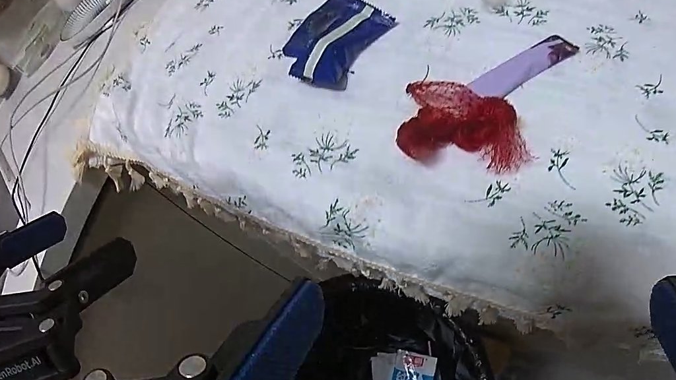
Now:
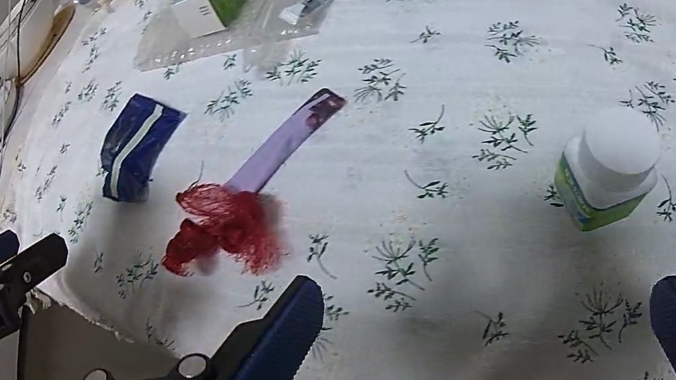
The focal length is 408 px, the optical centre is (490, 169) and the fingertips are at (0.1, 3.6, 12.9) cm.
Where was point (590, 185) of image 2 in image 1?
out of view
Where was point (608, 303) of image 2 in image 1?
out of view
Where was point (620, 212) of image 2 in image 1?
out of view
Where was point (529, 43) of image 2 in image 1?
out of view
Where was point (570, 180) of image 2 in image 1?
out of view
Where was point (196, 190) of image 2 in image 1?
[432, 86]
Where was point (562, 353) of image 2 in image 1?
out of view
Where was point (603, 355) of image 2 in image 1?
out of view
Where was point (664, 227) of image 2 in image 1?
out of view
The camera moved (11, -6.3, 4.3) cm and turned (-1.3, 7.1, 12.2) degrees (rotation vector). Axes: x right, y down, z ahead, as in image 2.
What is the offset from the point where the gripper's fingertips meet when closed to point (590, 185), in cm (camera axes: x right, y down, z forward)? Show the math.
Match in image 1: out of view, so can't triangulate
Estimated depth ~ 18.8 cm
Right of the camera = (x - centre x) * depth / focal length = (590 - 490) * 18.8 / 408 = 4.6 cm
Down from the camera = (y - centre y) * depth / focal length = (185 - 169) * 18.8 / 408 = 0.7 cm
From the fingertips = (right, down, depth) - fingertips = (4.6, 0.7, 18.8) - (0.1, 3.6, 12.9) = (4.5, -2.9, 5.9) cm
Would the fingertips close on that exact spot? no
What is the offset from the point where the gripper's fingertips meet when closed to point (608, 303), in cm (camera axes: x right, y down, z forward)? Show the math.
Match in image 1: out of view, so can't triangulate
Estimated depth ~ 20.5 cm
Right of the camera ~ 6.4 cm
Down from the camera ~ 7.2 cm
From the fingertips = (right, down, depth) - fingertips = (6.4, 7.2, 20.5) - (0.1, 3.6, 12.9) = (6.3, 3.6, 7.6) cm
Would the fingertips close on that exact spot? no
